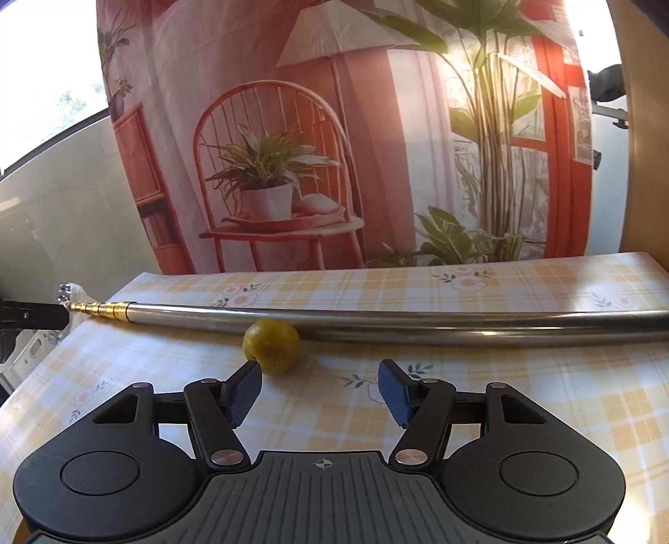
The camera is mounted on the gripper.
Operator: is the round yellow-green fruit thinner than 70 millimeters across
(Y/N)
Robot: Y
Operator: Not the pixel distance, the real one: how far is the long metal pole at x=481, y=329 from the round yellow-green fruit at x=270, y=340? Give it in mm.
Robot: 165 millimeters
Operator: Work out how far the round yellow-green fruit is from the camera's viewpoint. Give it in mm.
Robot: 238 millimeters
